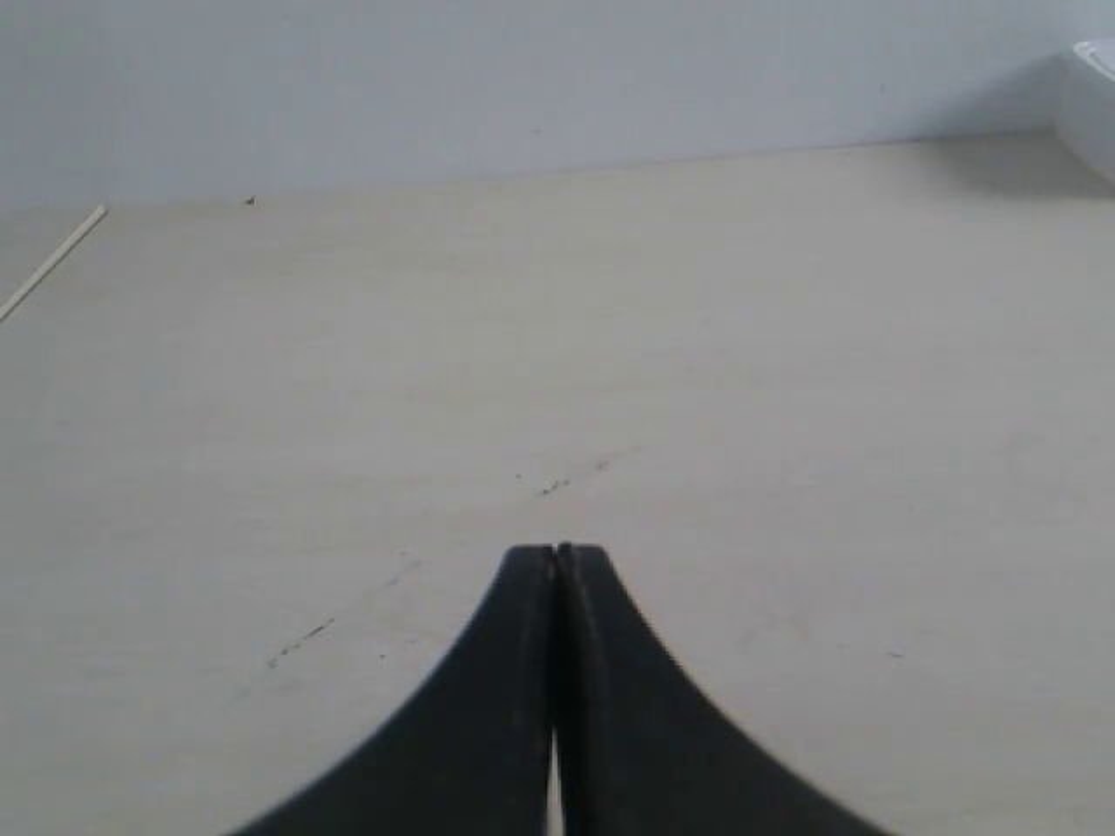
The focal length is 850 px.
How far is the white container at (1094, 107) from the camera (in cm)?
59.5
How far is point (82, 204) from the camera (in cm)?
70.4
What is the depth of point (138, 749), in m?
0.297
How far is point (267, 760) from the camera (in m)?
0.290
